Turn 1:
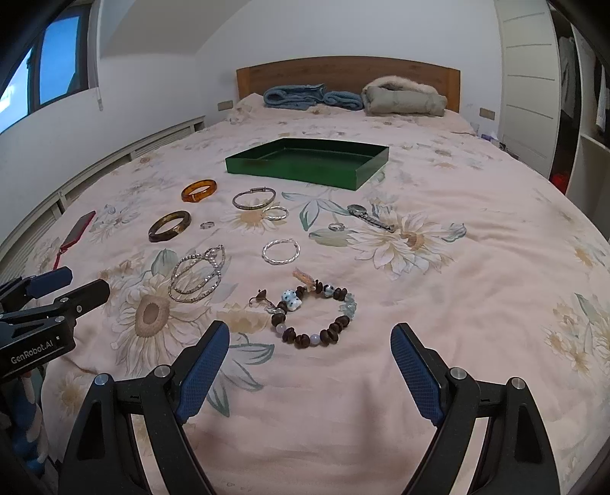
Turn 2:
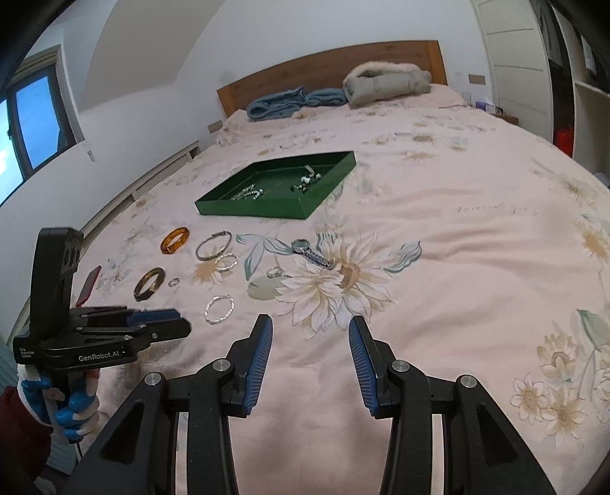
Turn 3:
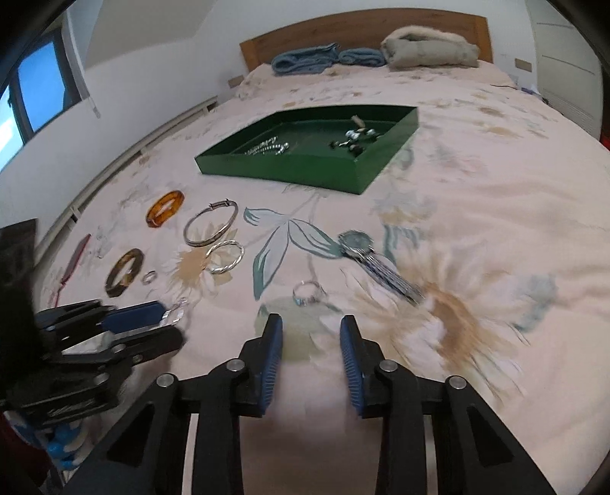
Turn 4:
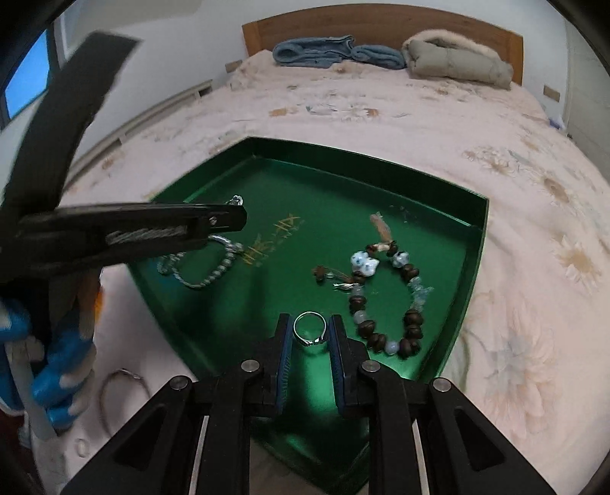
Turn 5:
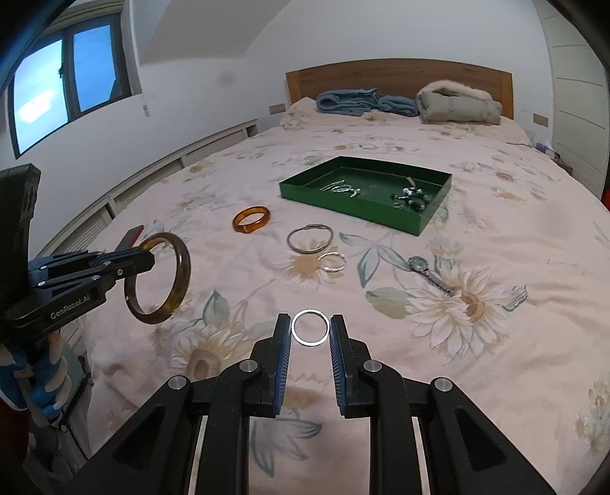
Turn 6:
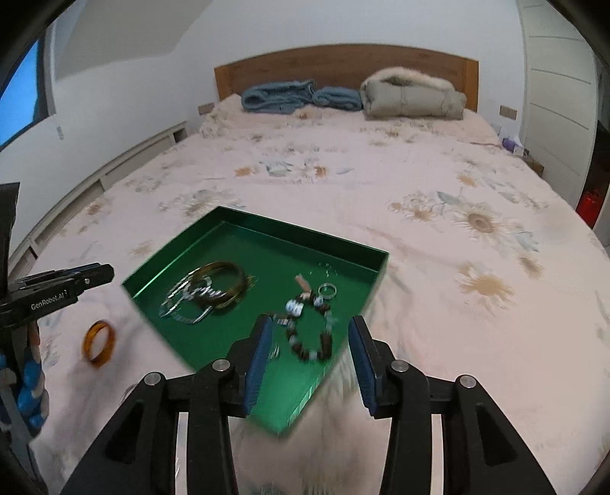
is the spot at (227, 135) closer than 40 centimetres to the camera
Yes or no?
no
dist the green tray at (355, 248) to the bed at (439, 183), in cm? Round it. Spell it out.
thirty-two centimetres
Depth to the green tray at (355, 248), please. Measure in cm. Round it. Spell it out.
twenty-eight centimetres
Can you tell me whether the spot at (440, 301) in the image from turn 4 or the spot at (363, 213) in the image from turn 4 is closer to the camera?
the spot at (440, 301) in the image from turn 4
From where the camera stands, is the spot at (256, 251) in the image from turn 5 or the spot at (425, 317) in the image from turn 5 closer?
the spot at (425, 317) in the image from turn 5
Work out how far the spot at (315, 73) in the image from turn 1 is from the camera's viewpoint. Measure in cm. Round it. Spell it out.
one hundred forty-four centimetres
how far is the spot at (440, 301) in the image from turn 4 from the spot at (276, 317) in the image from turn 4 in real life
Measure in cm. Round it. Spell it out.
eleven centimetres
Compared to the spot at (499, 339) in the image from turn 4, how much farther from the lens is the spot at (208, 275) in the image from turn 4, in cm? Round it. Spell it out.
seven centimetres
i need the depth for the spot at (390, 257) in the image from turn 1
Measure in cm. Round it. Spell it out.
twenty-three centimetres
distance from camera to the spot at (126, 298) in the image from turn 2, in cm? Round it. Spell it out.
thirty-four centimetres
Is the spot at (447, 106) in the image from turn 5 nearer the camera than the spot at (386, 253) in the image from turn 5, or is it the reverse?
the spot at (386, 253) in the image from turn 5
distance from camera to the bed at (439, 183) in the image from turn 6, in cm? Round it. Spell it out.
forty-four centimetres
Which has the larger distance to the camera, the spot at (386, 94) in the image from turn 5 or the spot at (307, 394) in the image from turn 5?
the spot at (386, 94) in the image from turn 5
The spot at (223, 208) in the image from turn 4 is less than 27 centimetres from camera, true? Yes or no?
yes
